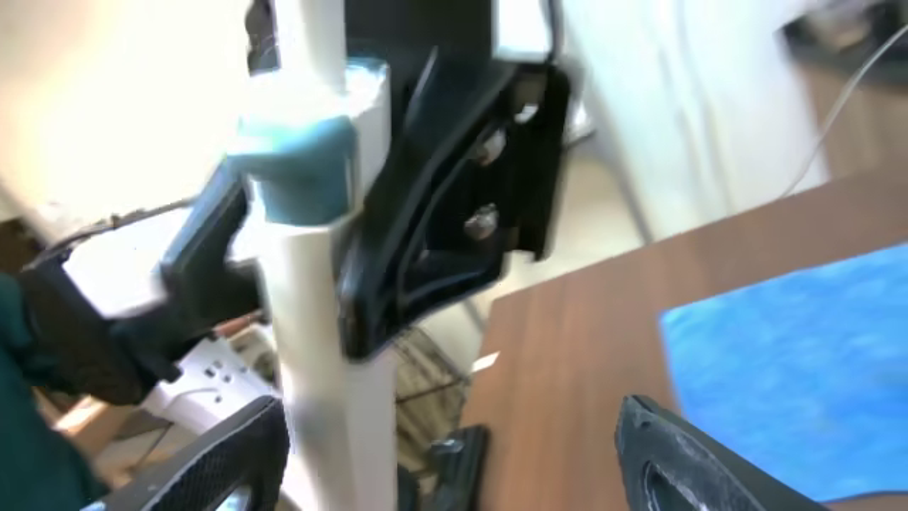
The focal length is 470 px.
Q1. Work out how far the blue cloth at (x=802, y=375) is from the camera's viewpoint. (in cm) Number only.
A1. 46.9

